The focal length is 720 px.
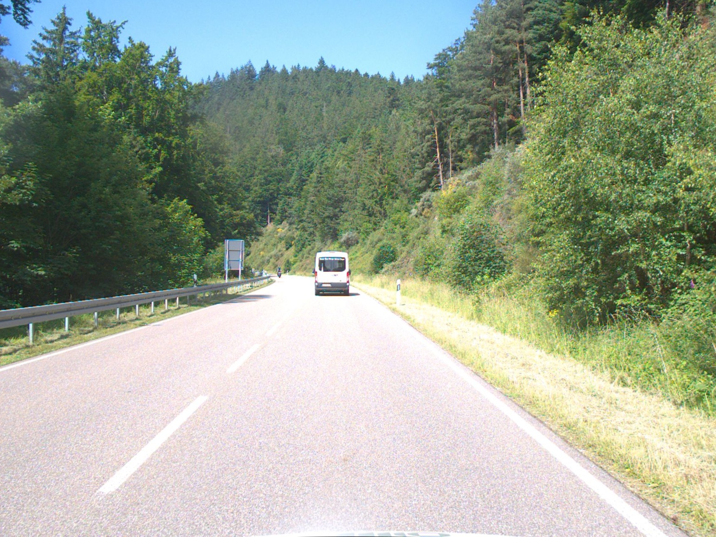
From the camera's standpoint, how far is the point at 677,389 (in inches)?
357

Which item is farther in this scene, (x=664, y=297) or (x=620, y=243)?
(x=620, y=243)

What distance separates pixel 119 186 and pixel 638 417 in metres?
28.7

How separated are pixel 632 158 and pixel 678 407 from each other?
6.78m

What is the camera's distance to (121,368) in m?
11.2

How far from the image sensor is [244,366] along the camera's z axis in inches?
448

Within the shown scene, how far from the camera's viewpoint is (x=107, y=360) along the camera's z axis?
12.3 meters

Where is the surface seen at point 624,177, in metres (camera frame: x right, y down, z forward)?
(5.05, -1.64, 13.73)

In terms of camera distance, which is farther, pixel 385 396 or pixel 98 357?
pixel 98 357

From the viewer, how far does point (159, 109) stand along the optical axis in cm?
6957

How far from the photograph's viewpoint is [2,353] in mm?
12738

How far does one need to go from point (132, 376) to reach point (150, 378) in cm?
33

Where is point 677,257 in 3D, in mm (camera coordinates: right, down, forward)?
(6736, -214, 15277)

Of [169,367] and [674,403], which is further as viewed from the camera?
[169,367]

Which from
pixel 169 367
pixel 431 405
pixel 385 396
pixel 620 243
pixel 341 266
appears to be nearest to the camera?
pixel 431 405

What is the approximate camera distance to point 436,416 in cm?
759

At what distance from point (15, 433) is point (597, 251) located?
11.0 m

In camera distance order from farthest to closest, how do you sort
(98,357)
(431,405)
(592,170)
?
(592,170), (98,357), (431,405)

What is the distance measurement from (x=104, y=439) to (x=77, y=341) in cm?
945

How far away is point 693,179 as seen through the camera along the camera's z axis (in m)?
8.69

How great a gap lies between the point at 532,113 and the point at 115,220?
18073 mm

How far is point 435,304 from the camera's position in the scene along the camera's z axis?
29.7 m

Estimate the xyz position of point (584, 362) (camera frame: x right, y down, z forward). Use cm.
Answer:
(381, 150, 1218)
